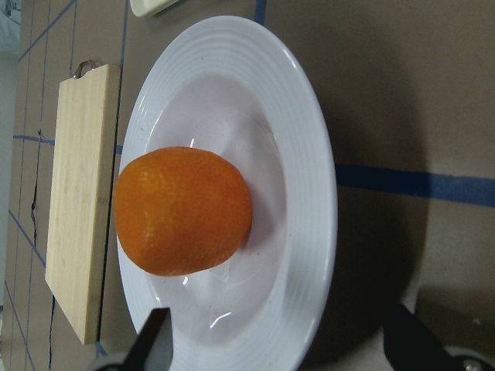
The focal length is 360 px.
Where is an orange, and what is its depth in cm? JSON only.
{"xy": [182, 206], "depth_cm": 17.1}
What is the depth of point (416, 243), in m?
0.140
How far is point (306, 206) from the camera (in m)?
0.142
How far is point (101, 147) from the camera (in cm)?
40.5
